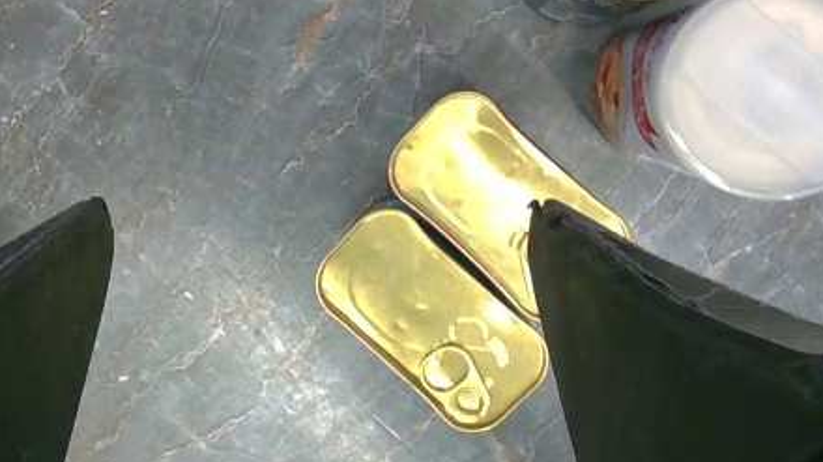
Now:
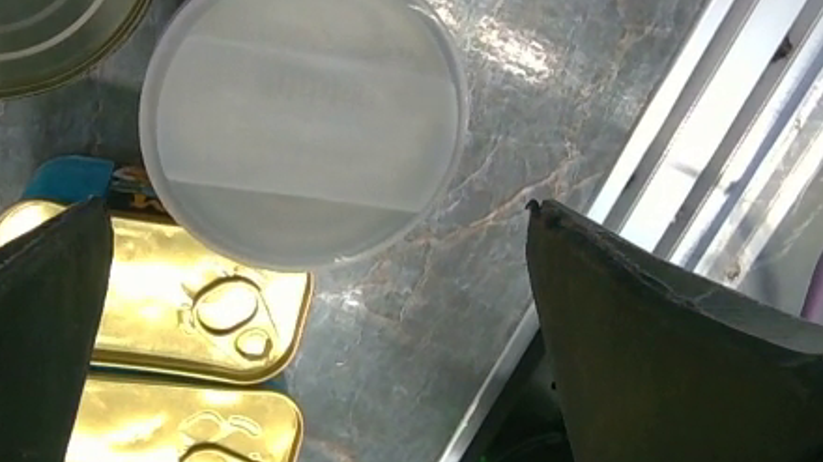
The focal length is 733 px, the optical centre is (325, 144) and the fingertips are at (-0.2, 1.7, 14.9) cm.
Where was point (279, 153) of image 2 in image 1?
[748, 95]
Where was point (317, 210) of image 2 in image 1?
[748, 144]
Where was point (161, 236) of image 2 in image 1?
[541, 171]
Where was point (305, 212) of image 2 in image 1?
[740, 141]
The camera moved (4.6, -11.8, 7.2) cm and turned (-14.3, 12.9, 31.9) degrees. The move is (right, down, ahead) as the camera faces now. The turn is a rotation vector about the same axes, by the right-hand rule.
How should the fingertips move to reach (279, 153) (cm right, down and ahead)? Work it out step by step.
Same point in image 1: (748, 95)
Lens distortion: small
With the camera's turn undone = (748, 95) rotated by (14.3, -12.9, -31.9) degrees = (447, -250)
Parallax in y = -250 - 153 = -403 px
Pixels from centre = -250 - 144 = -394 px
Depth = (focal length * move down - pixels from centre * move ahead) / parallax = (733 * (-11.8) - (-394) * 7.2) / (-403) = (-8649.4 - (-2836.8)) / (-403) = -5812.6 / (-403) = 14.4 cm
Right of the camera = (x - centre x) * depth / focal length = (279 - 325) * 14.4 / 733 = -0.9 cm
Down from the camera = (y - centre y) * depth / focal length = (153 - 144) * 14.4 / 733 = 0.2 cm
Offset = (right, down, depth) - fingertips = (-0.9, 0.2, 14.4) - (-0.2, 1.7, 14.9) = (-0.7, -1.5, -0.5) cm
Is that point where the fingertips would close? maybe
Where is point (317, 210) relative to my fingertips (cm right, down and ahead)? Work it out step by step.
Same point in image 1: (748, 144)
Lens distortion: small
With the camera's turn undone = (748, 144) rotated by (14.3, -12.9, -31.9) degrees = (468, -203)
Parallax in y = -203 - 210 = -413 px
Pixels from centre = -203 - 144 = -347 px
Depth = (focal length * move down - pixels from centre * move ahead) / parallax = (733 * (-11.8) - (-347) * 7.2) / (-413) = (-8649.4 - (-2498.4)) / (-413) = -6151 / (-413) = 14.9 cm
Right of the camera = (x - centre x) * depth / focal length = (317 - 325) * 14.9 / 733 = -0.2 cm
Down from the camera = (y - centre y) * depth / focal length = (210 - 144) * 14.9 / 733 = 1.3 cm
Offset = (right, down, depth) - fingertips = (-0.2, 1.3, 14.9) - (-0.2, 1.7, 14.9) = (0.0, -0.4, 0.0) cm
Is that point where the fingertips would close? yes
